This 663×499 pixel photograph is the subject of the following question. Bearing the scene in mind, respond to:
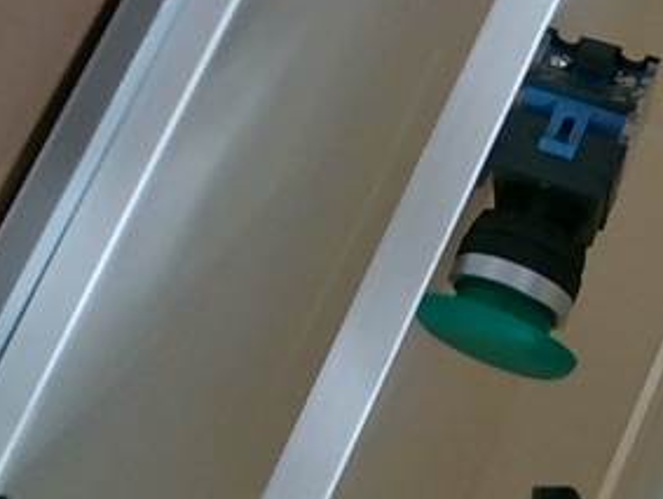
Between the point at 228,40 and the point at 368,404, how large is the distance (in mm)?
86

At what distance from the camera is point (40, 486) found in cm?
20.7

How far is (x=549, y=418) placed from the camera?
49.3cm

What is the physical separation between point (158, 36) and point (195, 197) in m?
0.042

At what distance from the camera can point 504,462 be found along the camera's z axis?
1.603ft

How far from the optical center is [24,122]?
19.6 centimetres

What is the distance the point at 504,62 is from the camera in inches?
7.40

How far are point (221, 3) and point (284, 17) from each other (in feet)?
0.084

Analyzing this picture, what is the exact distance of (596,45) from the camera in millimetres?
208

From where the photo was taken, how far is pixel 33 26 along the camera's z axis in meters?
0.185

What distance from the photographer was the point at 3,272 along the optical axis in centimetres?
19.4

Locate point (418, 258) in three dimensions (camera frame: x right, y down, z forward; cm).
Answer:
(1.7, 0.2, 18.1)

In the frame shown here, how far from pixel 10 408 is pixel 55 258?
0.033 meters

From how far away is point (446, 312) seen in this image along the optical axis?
0.675ft

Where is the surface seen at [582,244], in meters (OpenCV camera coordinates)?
(0.058, -0.001, 0.211)

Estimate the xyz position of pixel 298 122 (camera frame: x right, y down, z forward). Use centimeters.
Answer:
(-0.9, -3.5, 24.6)
